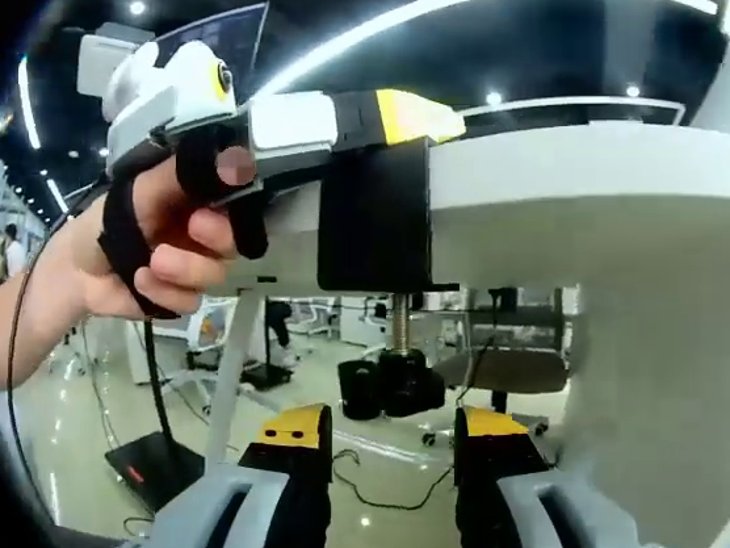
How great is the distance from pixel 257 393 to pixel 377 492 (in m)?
1.13

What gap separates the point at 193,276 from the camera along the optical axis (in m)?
0.11

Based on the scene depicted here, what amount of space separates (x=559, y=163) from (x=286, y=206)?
121mm

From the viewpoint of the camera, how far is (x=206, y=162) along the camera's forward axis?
0.273 feet

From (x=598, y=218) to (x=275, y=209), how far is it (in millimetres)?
149

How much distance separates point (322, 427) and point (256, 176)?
9.9 cm

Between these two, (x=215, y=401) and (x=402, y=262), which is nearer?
(x=402, y=262)

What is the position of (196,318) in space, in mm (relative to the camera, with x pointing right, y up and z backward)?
(-837, -215, -1174)

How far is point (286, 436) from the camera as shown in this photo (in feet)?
0.25

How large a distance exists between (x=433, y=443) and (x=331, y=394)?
817 mm

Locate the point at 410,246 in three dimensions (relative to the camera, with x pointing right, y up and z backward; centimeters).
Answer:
(1.5, 0.9, -8.8)

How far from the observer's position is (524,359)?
87.8 centimetres

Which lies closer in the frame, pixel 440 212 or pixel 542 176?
pixel 542 176

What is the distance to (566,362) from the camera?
0.80 meters

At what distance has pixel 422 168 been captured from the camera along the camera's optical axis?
8.7 centimetres

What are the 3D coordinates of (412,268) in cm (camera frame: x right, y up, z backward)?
(1.5, 0.2, -8.8)

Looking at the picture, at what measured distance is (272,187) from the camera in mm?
134

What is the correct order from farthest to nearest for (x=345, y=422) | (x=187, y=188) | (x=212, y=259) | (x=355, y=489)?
(x=345, y=422) > (x=355, y=489) > (x=212, y=259) > (x=187, y=188)

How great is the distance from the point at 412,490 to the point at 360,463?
0.27 metres

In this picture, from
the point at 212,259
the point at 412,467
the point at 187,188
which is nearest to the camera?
the point at 187,188

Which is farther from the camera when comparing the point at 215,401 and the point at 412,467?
the point at 412,467

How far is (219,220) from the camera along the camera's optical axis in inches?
4.45

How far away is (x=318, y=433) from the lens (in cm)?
8.1
